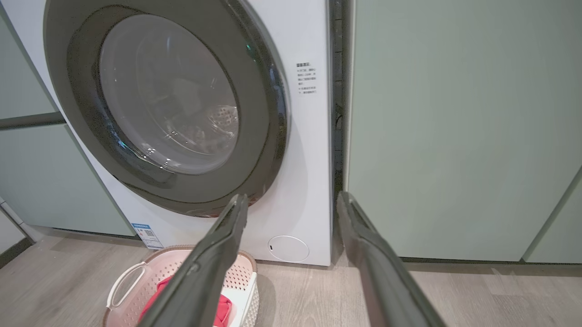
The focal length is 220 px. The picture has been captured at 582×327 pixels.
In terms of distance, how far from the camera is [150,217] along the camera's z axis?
633mm

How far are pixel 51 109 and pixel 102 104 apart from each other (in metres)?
0.16

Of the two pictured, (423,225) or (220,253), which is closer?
(220,253)

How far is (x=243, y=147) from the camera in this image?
418 millimetres

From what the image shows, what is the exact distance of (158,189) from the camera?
50.9 centimetres

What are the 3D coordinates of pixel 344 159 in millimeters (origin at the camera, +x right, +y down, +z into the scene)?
(107, -10, 437)

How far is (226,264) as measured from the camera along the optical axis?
0.08 m

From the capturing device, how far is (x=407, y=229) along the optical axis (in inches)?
19.67

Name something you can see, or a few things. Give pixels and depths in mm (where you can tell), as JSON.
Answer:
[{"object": "white washing machine", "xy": [308, 150], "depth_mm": 427}, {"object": "red mesh garment", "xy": [223, 314]}, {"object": "cream perforated basket", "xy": [132, 282], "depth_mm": 493}]

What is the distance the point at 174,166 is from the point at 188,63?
248 millimetres

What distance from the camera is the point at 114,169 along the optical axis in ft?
1.67

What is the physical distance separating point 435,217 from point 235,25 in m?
0.52

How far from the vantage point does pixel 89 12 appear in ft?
1.12

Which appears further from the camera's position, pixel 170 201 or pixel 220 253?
pixel 170 201

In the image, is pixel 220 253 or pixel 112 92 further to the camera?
pixel 112 92

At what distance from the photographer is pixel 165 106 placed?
1.528 ft

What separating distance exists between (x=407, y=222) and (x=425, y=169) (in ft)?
0.46

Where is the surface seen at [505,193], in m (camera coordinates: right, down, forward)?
(0.419, 0.055, 0.415)
